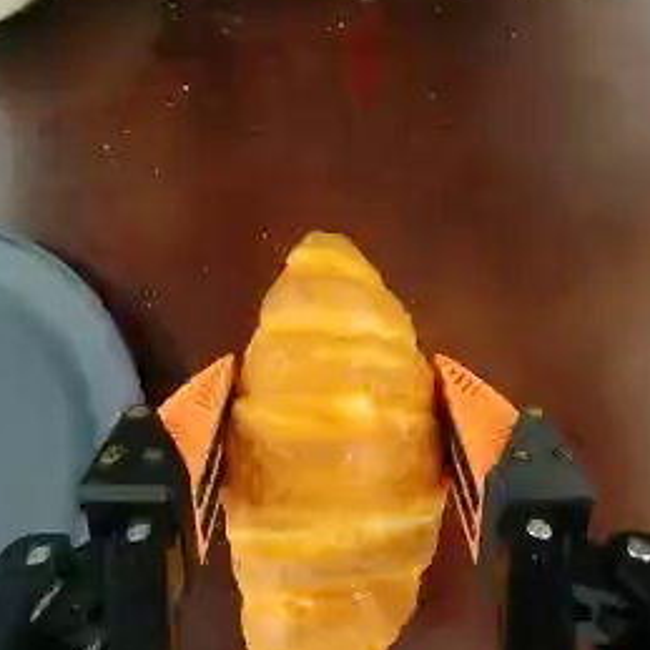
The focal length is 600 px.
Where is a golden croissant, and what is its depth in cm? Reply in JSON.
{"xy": [337, 483], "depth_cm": 15.5}
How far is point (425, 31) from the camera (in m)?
0.32
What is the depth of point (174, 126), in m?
0.32
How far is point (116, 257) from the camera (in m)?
0.31
